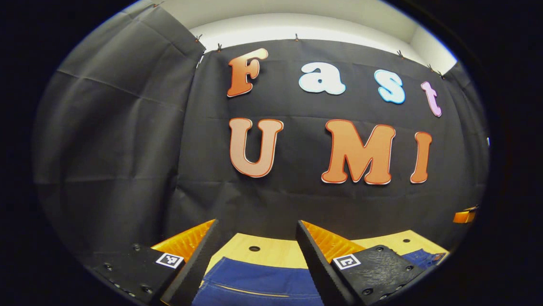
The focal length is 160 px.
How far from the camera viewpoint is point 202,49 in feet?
2.281

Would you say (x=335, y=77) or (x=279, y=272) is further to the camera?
(x=335, y=77)

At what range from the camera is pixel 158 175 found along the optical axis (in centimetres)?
67.4

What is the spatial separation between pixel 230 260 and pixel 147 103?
0.954 m

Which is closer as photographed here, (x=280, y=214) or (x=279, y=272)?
(x=279, y=272)

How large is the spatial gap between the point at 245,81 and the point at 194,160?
60.2 centimetres

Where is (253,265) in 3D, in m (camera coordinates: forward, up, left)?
(0.526, -0.592, 0.067)

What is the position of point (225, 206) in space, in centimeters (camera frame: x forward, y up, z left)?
(87.0, -38.0, 28.4)

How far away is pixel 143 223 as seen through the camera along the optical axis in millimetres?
542

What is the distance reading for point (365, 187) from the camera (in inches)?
26.15

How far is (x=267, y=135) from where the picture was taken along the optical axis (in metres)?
0.769

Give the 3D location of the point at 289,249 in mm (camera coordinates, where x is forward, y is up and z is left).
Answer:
(723, -626, -121)

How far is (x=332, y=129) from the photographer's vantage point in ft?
2.223

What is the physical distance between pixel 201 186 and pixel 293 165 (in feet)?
1.838

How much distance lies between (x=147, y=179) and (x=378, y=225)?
4.483 ft

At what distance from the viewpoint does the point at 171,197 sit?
2.557 feet

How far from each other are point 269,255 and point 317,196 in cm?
44.8

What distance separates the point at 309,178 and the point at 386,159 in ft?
1.393

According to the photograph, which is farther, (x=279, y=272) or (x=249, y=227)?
(x=249, y=227)

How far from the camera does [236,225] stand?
88.6 cm

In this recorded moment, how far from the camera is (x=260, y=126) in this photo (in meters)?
0.774
